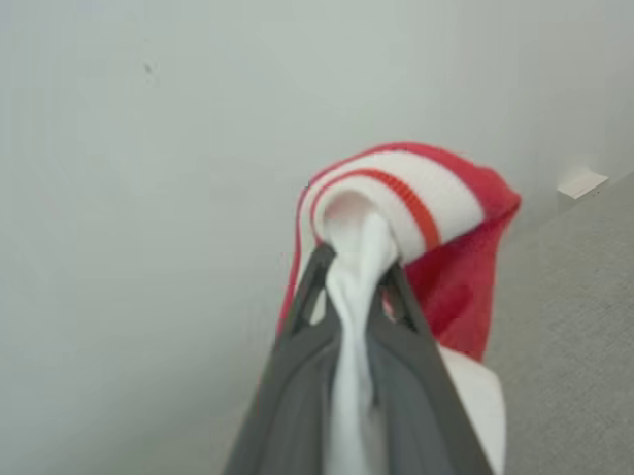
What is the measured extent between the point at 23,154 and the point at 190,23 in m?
0.198

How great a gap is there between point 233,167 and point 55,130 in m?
0.174

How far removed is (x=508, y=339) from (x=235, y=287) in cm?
32.3

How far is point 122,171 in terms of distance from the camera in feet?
1.694

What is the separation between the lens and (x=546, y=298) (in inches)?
18.61

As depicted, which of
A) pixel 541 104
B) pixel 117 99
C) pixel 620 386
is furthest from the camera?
pixel 541 104

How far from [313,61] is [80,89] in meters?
0.227

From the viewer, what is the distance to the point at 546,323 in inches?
17.49

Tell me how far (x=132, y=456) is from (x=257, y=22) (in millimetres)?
575

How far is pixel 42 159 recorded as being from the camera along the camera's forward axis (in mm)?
486

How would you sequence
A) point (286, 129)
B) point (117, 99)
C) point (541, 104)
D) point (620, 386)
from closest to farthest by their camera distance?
point (620, 386)
point (117, 99)
point (286, 129)
point (541, 104)

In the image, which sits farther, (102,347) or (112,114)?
(102,347)

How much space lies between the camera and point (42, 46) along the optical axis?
439 mm

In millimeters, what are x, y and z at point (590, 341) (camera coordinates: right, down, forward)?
(221, 84, 412)

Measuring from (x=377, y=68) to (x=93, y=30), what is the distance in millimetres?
287

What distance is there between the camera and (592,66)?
641mm

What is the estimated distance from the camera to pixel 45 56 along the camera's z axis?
444mm

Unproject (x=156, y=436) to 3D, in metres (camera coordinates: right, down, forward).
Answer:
(-0.210, 0.259, 0.705)

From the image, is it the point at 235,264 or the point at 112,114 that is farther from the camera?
the point at 235,264

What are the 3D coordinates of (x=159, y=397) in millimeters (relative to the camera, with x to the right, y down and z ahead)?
(-198, 199, 673)

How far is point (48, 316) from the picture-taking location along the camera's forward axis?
56.9cm

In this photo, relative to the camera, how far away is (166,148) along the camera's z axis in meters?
0.518
